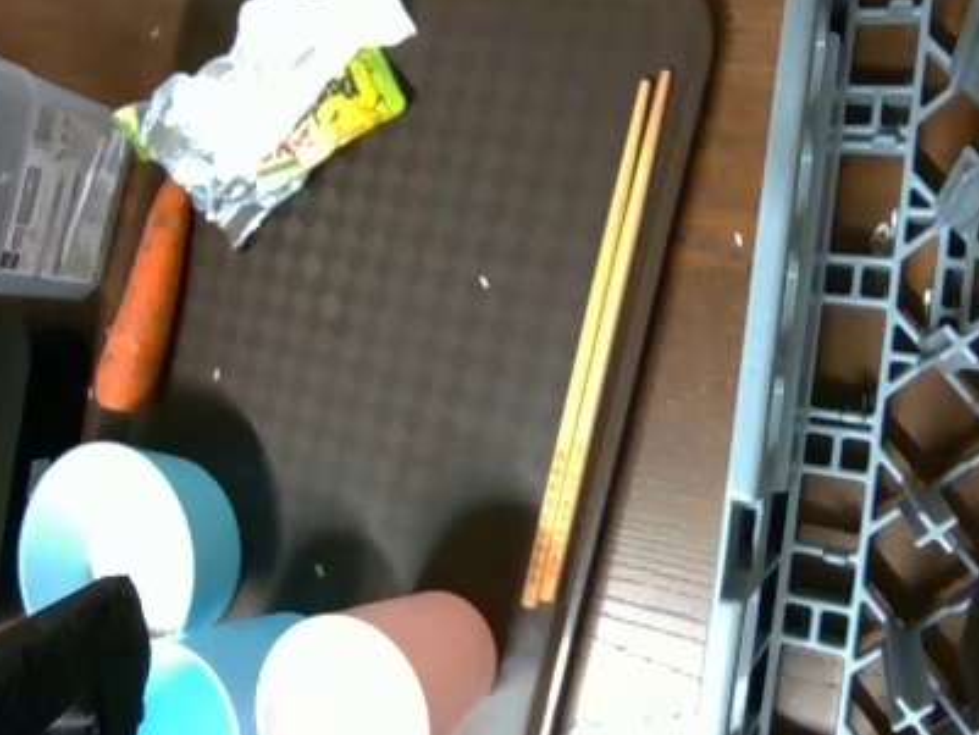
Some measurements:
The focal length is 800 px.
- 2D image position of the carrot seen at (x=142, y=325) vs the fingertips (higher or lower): higher
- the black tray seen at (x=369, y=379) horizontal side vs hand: left
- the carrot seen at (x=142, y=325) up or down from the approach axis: down
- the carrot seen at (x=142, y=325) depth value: 16.7 inches
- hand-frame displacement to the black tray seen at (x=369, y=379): left 3.8 inches, down 4.2 inches, forward 11.1 inches
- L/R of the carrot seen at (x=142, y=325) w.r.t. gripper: left
